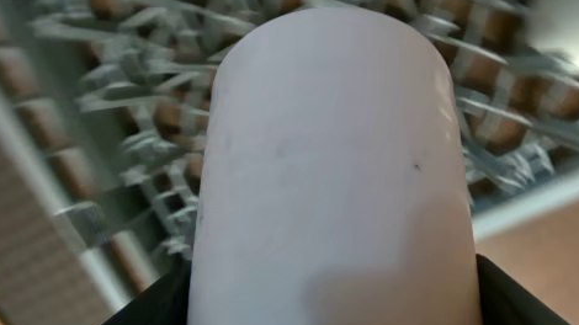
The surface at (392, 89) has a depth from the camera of 0.087 metres.
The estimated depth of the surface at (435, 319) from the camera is 0.071 metres.
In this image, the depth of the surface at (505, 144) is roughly 0.298 metres.
